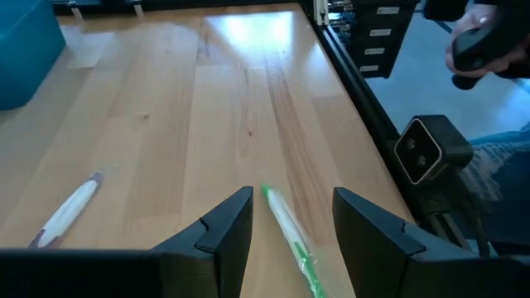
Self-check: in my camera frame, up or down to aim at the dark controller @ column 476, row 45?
Head up to aim at the dark controller @ column 476, row 45.

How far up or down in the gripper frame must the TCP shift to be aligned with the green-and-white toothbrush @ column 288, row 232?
Move 2.8 inches down.

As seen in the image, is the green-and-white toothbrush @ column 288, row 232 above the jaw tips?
No.

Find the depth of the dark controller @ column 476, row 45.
Looks like 9.1 inches.

